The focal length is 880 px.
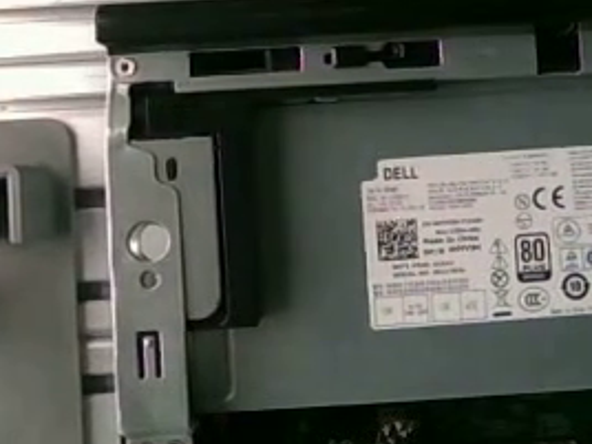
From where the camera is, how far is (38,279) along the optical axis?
374 mm

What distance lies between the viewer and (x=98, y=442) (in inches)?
15.10

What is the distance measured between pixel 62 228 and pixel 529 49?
0.756 feet

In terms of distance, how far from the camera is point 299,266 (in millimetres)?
221

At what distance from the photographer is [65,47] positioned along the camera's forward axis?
37.3 cm

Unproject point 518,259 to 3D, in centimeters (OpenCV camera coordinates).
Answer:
(5.6, 0.9, 22.1)

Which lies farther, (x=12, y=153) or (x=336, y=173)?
(x=12, y=153)

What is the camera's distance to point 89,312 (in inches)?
14.98

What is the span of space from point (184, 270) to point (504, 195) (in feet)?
0.268

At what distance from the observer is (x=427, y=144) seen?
21.9 centimetres

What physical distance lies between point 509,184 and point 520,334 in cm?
3.8

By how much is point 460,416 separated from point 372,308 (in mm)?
162

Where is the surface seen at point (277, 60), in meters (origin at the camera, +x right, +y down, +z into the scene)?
(-0.005, -0.039, 0.210)

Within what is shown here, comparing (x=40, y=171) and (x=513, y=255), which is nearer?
(x=513, y=255)

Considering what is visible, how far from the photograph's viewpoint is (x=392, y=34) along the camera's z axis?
207 millimetres

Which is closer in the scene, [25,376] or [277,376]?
[277,376]

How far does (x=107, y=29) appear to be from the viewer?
20.2 centimetres

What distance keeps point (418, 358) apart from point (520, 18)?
0.088 m

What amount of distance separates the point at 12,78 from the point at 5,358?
0.119 meters

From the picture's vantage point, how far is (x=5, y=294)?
0.374 m

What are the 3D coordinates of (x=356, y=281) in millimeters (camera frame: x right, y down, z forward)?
(15, 15, 221)
